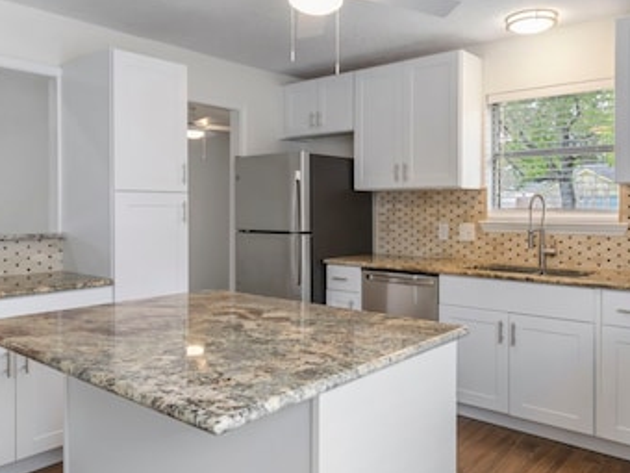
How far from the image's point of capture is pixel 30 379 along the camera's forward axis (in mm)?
2713

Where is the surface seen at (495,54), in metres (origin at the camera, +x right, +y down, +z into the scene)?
(1.21, -1.22, 3.53)

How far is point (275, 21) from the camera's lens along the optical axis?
10.5 feet

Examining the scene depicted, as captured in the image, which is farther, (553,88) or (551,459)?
(553,88)

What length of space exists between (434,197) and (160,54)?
6.97 feet

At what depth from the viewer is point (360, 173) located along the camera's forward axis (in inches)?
155

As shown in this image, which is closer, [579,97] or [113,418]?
[113,418]

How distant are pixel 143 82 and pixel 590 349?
8.98ft

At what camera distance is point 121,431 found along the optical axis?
5.56 ft

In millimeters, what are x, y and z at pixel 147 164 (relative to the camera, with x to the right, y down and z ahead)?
(-912, -407, 3113)

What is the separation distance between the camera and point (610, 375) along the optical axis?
2622 millimetres

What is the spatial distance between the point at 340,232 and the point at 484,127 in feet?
4.10

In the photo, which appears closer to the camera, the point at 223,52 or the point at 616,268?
the point at 616,268

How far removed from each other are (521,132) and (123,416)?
2.90 meters

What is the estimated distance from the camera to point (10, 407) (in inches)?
104

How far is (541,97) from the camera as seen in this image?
335 cm

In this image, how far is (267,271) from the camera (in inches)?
155

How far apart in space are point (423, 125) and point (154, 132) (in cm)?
167

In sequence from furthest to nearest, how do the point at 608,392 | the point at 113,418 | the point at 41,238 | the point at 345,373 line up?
1. the point at 41,238
2. the point at 608,392
3. the point at 113,418
4. the point at 345,373

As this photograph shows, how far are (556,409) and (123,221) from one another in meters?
2.49

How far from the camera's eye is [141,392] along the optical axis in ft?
3.60

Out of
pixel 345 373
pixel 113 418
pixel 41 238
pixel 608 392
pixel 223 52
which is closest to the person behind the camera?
pixel 345 373

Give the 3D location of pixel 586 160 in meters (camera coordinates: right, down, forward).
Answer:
(1.67, -0.47, 3.22)
